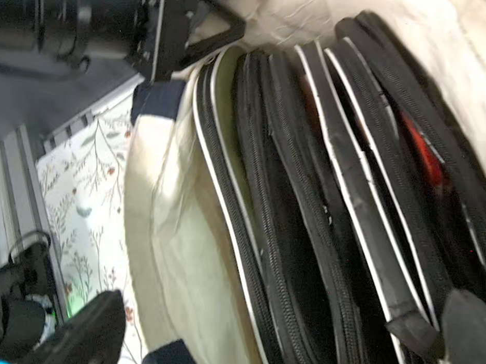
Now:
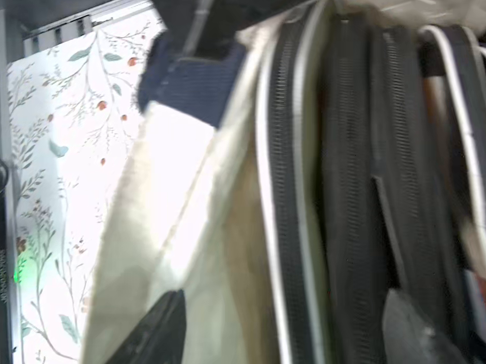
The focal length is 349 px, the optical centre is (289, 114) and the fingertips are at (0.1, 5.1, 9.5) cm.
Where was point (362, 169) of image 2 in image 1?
[259, 128]
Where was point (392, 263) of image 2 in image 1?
[284, 172]
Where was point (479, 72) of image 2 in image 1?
[322, 61]
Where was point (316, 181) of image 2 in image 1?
[236, 142]
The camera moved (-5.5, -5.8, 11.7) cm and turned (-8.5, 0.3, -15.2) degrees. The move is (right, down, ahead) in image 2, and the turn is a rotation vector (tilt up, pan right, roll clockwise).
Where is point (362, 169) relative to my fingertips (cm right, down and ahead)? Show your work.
In image 1: (259, 128)
Lens distortion: small
Corrected for the turn = (259, 128) rotated by (8.5, -0.3, 15.2) degrees = (261, 68)
Parallax in x = 261 − 362 = -101 px
Pixels from centre = 261 − 289 = -28 px
Depth = (focal length × move right − pixels from centre × move ahead) ÷ parallax = (349 × (-5.5) − (-28) × 11.7) ÷ (-101) = (-1919.5 − (-327.6)) ÷ (-101) = -1591.9 ÷ (-101) = 15.8 cm
Right of the camera ≈ 3.3 cm
Down from the camera ≈ 2.3 cm
From the fingertips = (right, down, depth) − fingertips = (3.3, 2.3, 15.8) − (0.1, 5.1, 9.5) = (3.2, -2.8, 6.3) cm
Between the fingers? no
